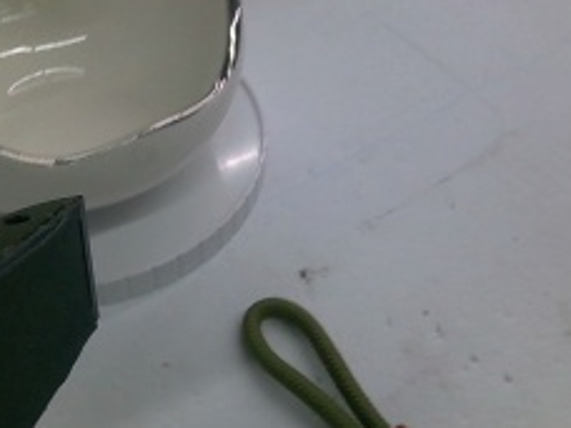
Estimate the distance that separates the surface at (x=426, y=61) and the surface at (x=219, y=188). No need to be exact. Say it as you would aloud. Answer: Eighteen centimetres.
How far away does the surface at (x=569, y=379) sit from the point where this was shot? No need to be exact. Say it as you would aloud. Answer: Twenty-one centimetres.
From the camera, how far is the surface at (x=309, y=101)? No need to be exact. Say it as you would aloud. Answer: Twenty-nine centimetres.
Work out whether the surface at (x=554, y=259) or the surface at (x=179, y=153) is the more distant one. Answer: The surface at (x=554, y=259).
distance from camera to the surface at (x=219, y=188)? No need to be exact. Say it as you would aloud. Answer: Twenty-three centimetres.
